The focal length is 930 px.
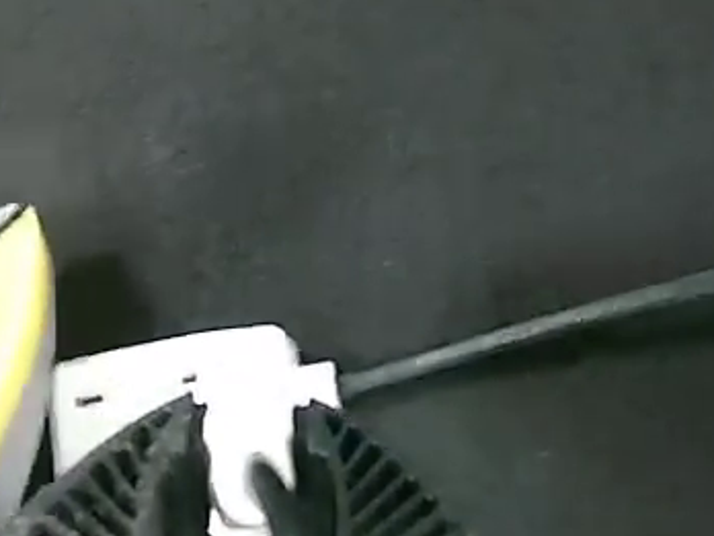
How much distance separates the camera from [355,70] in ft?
0.66

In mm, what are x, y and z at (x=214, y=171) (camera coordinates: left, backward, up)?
(32, -206, 21)

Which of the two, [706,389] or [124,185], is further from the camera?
[124,185]

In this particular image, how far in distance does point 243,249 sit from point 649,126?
0.280 ft

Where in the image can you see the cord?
(647, 300)

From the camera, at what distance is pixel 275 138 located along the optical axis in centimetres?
20.4

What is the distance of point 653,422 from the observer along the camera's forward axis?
171 mm

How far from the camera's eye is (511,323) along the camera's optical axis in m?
0.18

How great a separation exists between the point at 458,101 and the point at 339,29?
1.26 inches

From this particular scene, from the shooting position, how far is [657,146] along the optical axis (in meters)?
0.18

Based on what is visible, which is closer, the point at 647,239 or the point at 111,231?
the point at 647,239

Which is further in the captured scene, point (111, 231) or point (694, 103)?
point (111, 231)

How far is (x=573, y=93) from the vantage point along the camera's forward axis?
189mm

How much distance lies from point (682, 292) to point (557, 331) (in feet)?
0.08

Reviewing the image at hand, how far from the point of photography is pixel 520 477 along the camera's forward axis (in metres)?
0.17

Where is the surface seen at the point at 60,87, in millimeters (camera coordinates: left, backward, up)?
(70, -220, 43)

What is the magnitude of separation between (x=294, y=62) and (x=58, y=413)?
0.09m

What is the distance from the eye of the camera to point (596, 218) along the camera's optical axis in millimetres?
182
